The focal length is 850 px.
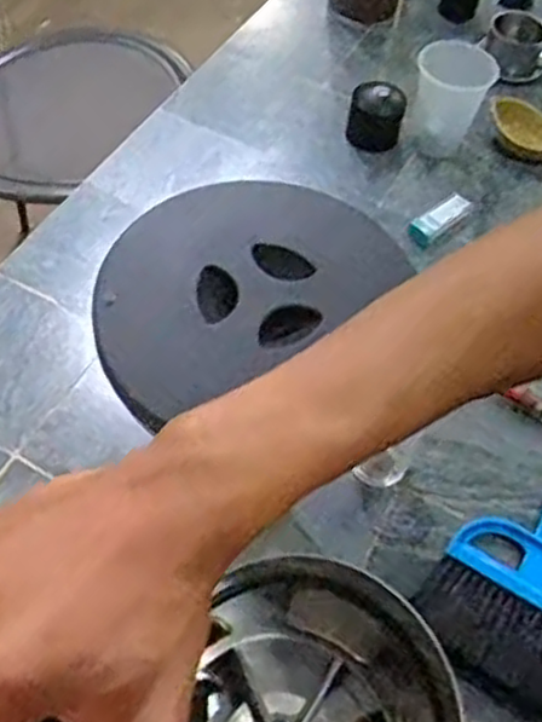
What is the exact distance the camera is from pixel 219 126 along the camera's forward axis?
1.01 metres

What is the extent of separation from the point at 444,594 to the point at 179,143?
0.58m

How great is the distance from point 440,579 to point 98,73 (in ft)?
4.12

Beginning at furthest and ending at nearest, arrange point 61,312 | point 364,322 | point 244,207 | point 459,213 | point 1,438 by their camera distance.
point 459,213, point 61,312, point 1,438, point 244,207, point 364,322

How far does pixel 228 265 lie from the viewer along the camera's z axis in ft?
1.75

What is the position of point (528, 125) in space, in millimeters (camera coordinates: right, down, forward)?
(308, -285, 1010)

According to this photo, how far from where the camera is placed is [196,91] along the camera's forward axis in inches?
40.97

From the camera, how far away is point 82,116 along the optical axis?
1.70 metres

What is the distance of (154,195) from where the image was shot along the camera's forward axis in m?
0.93

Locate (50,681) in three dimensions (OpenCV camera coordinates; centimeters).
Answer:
(-7.1, 10.2, 28.5)

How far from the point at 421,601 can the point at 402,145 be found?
52.2cm

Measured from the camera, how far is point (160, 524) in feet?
1.04

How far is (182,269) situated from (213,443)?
21.9cm

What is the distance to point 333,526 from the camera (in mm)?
727

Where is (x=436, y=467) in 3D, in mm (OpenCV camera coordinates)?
(144, 91, 775)

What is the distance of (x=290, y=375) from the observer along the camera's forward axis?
0.35m

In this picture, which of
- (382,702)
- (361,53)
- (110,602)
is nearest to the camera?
(110,602)

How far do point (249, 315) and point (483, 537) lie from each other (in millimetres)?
332

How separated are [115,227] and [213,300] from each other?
0.41m

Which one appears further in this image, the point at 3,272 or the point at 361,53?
the point at 361,53

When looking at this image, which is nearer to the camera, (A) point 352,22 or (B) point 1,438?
(B) point 1,438

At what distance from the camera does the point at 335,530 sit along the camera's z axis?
0.73 meters

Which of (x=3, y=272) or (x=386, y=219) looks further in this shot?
(x=386, y=219)
